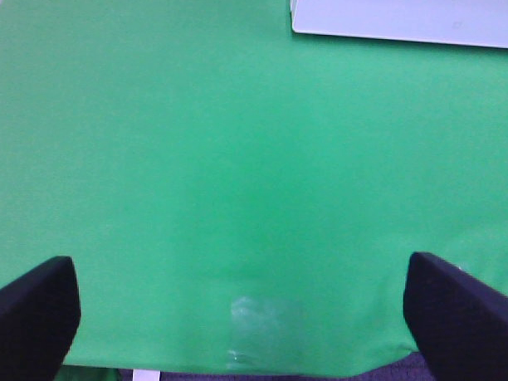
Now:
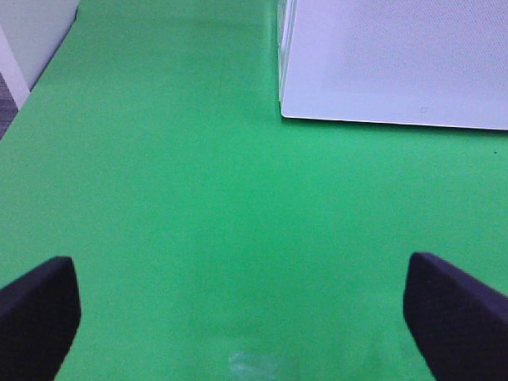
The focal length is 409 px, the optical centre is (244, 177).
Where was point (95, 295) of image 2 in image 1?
[89, 236]
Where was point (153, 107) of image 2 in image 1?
[143, 17]
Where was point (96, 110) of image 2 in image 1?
[77, 20]
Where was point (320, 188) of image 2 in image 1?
[332, 119]
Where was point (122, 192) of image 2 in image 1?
[112, 121]
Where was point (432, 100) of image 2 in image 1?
[468, 14]
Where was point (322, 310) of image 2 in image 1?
[329, 254]
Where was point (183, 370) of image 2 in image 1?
[184, 314]
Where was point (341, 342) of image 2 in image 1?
[347, 286]
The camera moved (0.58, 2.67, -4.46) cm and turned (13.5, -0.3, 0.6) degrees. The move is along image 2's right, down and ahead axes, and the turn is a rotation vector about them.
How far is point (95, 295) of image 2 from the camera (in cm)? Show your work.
Match in image 1: (89, 236)
Lens distortion: small
Without the rotation = (89, 236) rotated by (-13.5, 0.3, -0.6) degrees = (83, 341)
Shift in y = 341 − 295 = 46 px
Pixels from centre = 341 − 177 = 164 px
Depth = (focal length × move down − pixels from centre × move ahead) / shift = (409 × 2.67 − 164 × (-4.46)) / 46 = (1092.03 − (-731.44)) / 46 = 1823.47 / 46 = 39.6 cm
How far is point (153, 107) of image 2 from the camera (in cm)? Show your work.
Match in image 1: (143, 17)
Lens distortion: small
Without the rotation = (143, 17) rotated by (-13.5, 0.3, -0.6) degrees = (150, 122)
Shift in y = 122 − 107 = 15 px
Pixels from centre = 122 − 177 = -55 px
Depth = (focal length × move down − pixels from centre × move ahead) / shift = (409 × 2.67 − (-55) × (-4.46)) / 15 = (1092.03 − 245.3) / 15 = 846.73 / 15 = 56.4 cm
